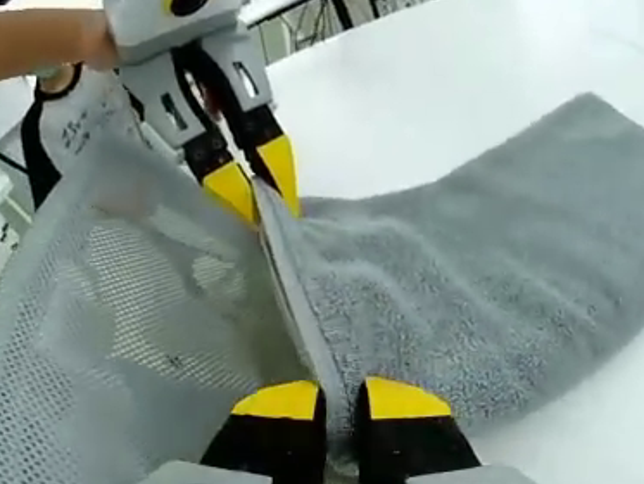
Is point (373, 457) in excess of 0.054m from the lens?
Yes
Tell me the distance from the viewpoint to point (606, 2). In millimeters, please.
About 470mm.
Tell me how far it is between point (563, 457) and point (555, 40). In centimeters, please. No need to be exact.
I'd say 55cm.
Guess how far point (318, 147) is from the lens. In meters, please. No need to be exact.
Around 0.42m.
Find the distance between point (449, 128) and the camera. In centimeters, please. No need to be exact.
It's about 35cm away.
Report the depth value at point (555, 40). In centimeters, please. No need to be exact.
It's about 41cm away.
